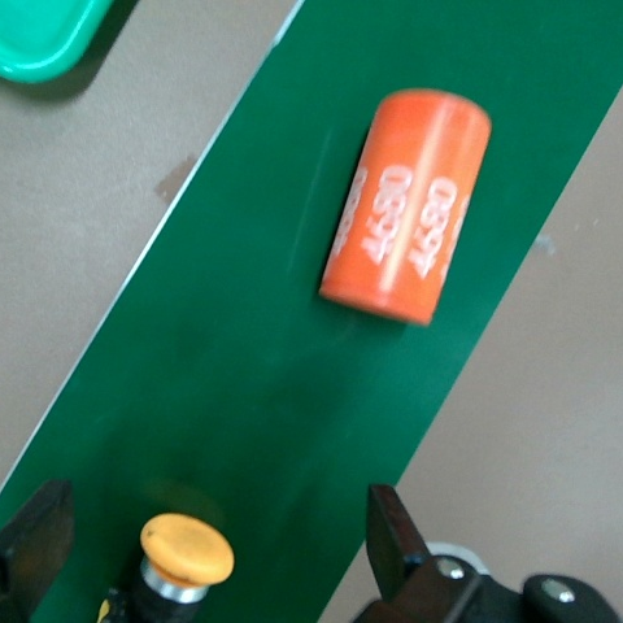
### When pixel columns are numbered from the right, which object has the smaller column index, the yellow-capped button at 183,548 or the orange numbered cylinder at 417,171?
The orange numbered cylinder

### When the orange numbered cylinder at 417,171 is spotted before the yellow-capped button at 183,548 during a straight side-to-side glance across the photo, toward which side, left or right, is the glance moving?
Left

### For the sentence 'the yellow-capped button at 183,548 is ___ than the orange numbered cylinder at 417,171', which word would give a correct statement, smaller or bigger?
Smaller

